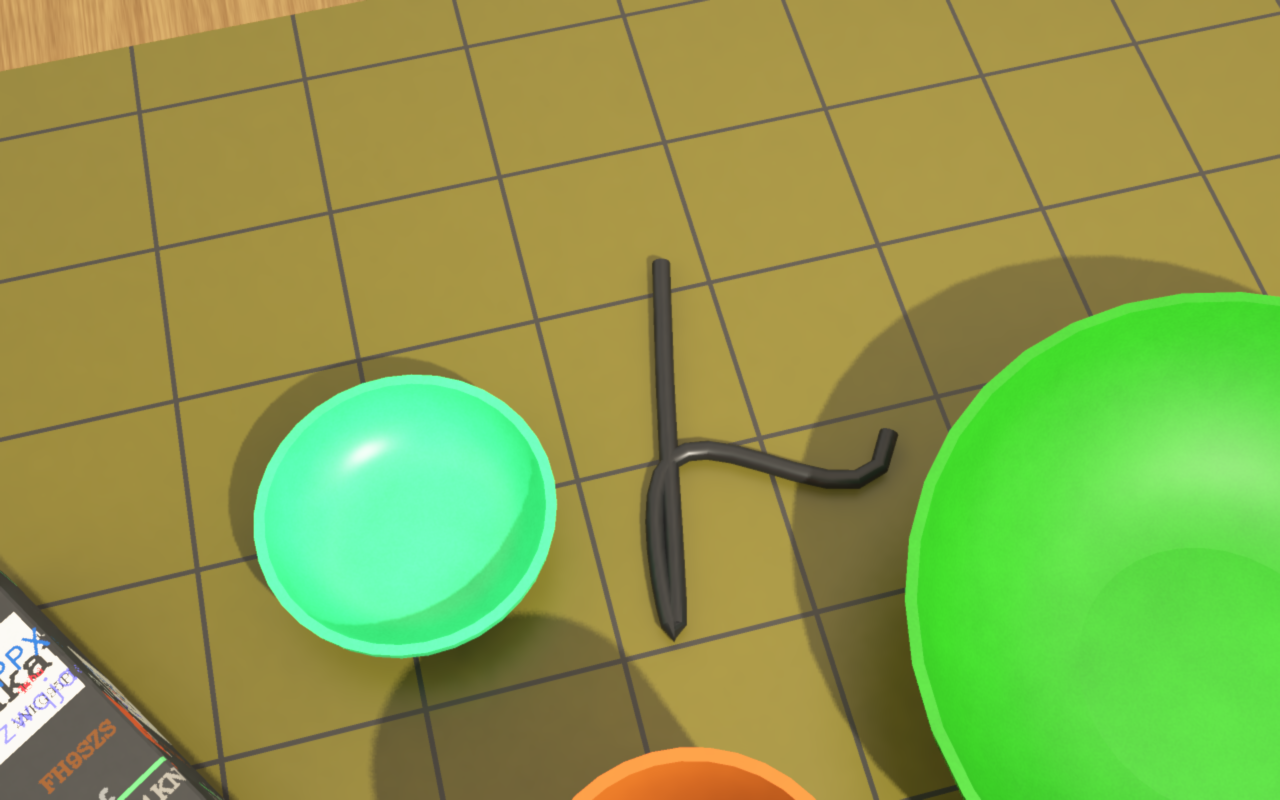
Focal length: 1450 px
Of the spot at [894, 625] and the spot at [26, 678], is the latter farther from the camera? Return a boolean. False
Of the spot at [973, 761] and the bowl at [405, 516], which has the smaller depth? spot at [973, 761]
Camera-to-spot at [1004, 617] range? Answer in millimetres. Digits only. 413
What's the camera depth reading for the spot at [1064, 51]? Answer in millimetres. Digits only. 518
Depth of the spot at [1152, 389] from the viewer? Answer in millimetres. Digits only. 427
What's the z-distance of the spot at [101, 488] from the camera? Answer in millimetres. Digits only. 444
